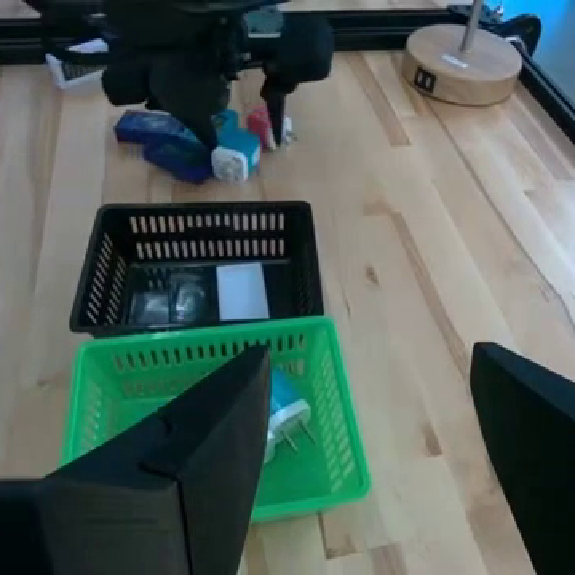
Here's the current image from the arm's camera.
Figure out whether the green tray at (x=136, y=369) lies left or right of the hand. Use a full sentence. Aligning the TCP with the green tray requires a shift to the left.
how far till the fingertips are even with the green tray
Use cm. Use a full sentence. Only counting the approach direction, the green tray is forward of the fingertip plane by 18.6 cm.
